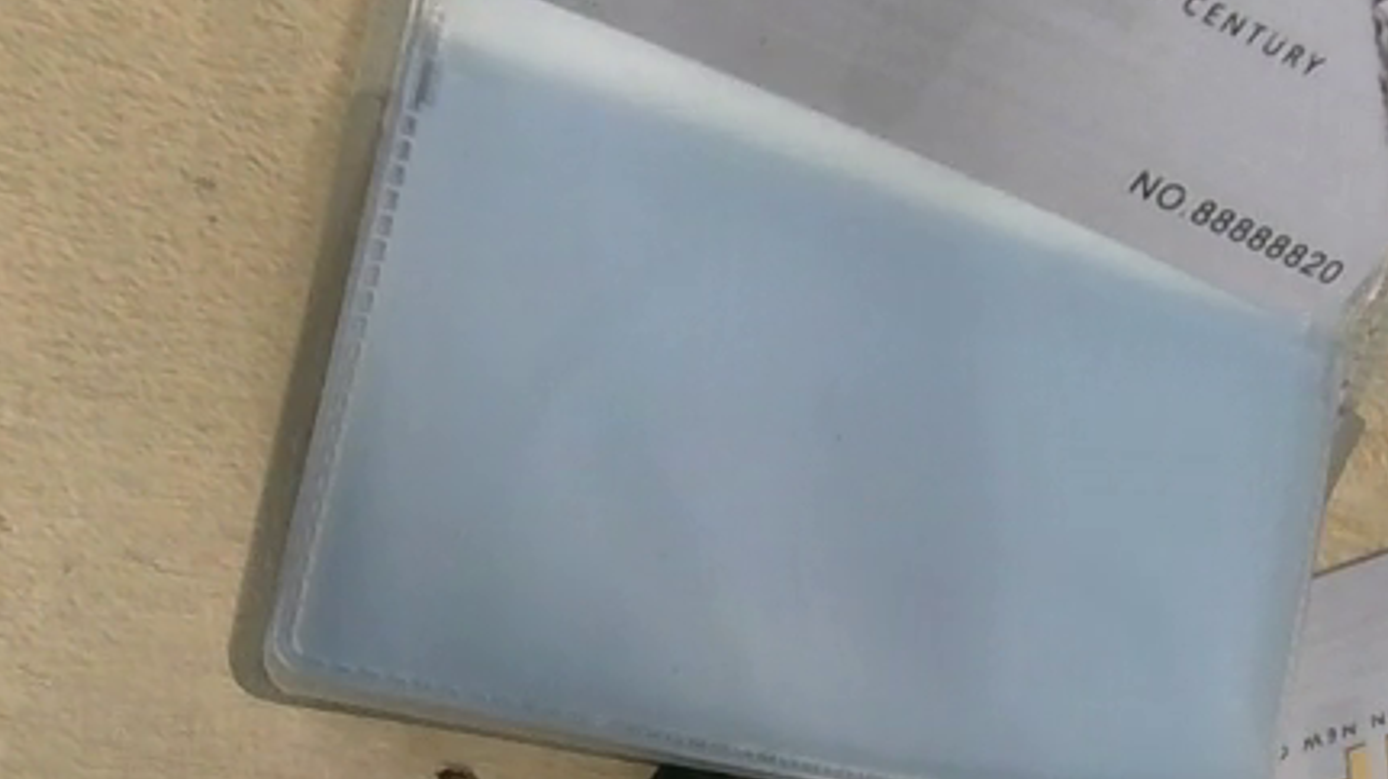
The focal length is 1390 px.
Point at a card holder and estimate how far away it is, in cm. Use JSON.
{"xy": [819, 468], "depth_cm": 12.8}
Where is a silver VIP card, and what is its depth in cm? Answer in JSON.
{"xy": [1199, 46], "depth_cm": 11.9}
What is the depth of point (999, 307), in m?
0.128
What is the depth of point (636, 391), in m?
0.122
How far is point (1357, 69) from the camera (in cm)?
12.0
